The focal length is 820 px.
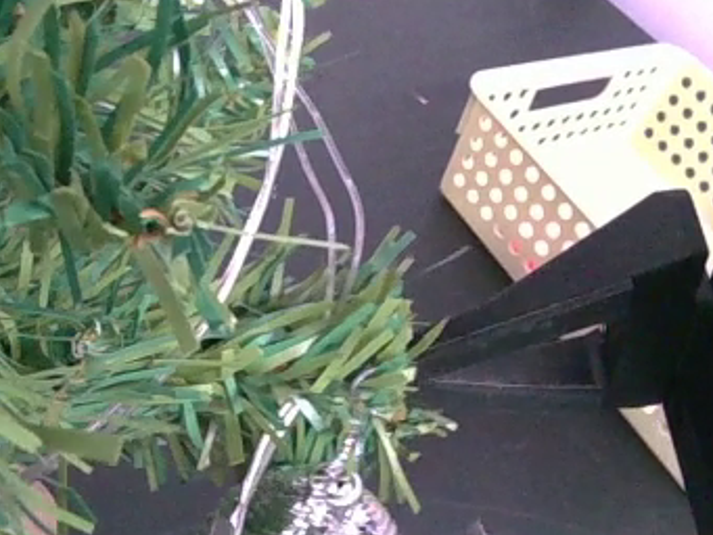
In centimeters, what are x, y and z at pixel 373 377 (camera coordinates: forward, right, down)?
(14.7, 0.3, 2.0)

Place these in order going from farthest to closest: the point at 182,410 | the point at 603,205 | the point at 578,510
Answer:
the point at 603,205 > the point at 578,510 > the point at 182,410

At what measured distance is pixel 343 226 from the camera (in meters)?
0.50

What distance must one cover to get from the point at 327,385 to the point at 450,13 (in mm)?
629

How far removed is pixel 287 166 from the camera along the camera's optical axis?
0.52m

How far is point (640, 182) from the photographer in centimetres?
61.1

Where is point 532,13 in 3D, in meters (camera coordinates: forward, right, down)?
(0.764, 0.162, -0.234)

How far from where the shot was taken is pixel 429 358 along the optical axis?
179mm

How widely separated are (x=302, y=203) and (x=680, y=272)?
352mm

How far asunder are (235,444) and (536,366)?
3.41 inches

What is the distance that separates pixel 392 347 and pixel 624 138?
539 millimetres

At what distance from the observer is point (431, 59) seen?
65.8cm

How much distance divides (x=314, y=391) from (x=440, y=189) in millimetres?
419

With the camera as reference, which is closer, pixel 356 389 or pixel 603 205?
pixel 356 389

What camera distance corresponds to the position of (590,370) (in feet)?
0.67

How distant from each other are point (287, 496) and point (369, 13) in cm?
57.6

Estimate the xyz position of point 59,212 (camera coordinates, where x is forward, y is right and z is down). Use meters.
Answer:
(0.088, -0.032, -0.006)

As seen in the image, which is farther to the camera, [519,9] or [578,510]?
[519,9]

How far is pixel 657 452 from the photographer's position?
44.3 cm

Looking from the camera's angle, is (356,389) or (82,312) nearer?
(82,312)

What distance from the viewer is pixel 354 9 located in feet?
2.22

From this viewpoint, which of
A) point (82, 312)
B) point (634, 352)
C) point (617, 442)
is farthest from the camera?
point (617, 442)

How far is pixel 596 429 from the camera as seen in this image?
1.468 ft
